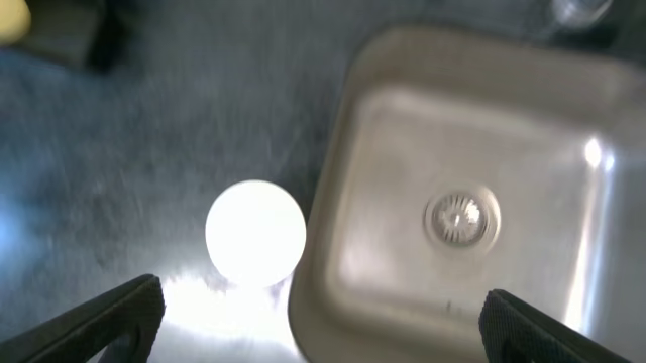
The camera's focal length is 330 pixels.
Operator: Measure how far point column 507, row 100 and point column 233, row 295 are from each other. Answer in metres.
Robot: 0.330 m
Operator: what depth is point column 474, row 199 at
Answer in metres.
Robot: 0.320 m
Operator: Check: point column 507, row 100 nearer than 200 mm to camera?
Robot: no
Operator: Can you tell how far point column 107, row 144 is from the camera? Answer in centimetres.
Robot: 32.8 cm
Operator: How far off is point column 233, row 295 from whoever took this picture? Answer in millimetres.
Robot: 314 mm
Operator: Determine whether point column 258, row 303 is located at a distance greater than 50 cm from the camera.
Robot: no
